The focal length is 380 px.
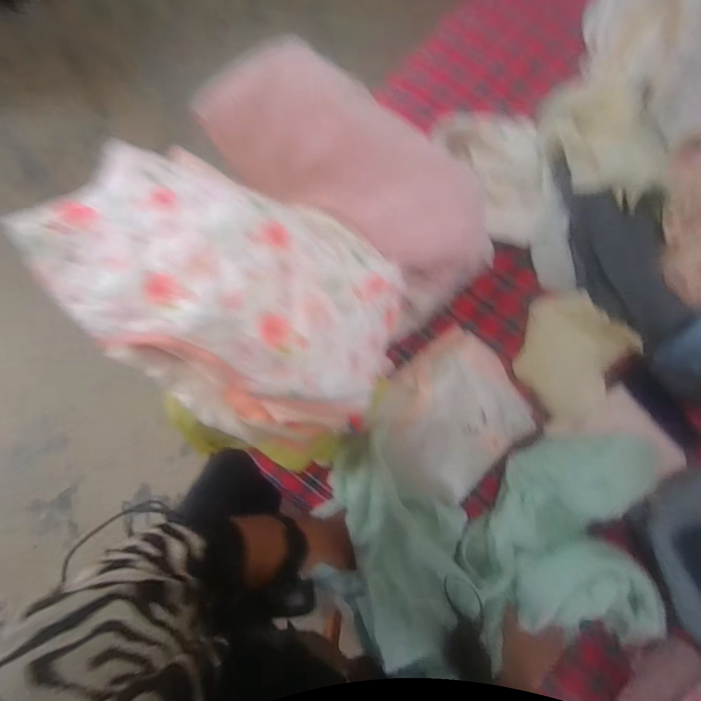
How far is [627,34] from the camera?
2.057 ft

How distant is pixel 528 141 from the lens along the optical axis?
1.978 feet

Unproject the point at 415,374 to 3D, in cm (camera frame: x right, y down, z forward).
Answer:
(9.8, 3.6, 56.8)

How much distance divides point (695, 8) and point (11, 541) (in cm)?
186.2

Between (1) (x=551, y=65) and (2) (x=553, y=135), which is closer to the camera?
(2) (x=553, y=135)

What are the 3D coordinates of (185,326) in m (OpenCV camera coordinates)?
(-0.148, -0.021, 0.338)

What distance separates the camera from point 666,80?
639 mm

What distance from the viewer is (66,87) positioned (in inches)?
50.63

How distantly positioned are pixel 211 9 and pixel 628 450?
1.796 m

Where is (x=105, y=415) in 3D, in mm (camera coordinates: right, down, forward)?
(-707, 189, 1093)

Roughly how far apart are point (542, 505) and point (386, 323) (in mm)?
355

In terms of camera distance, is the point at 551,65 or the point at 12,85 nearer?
the point at 551,65

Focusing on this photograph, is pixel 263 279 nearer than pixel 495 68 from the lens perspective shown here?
Yes

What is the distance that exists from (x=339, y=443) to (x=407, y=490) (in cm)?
11.4

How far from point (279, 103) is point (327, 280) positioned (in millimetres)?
239

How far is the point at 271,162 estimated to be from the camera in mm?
460

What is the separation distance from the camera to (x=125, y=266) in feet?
1.117

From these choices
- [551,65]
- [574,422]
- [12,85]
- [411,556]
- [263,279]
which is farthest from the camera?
[12,85]

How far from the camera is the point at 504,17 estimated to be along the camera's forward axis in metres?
0.685

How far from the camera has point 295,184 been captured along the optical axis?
0.469 meters

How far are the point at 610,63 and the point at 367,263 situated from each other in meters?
0.650

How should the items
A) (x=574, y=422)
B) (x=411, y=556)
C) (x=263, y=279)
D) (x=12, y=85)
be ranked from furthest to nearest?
(x=12, y=85)
(x=574, y=422)
(x=411, y=556)
(x=263, y=279)

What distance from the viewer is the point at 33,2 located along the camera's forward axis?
49.13 inches
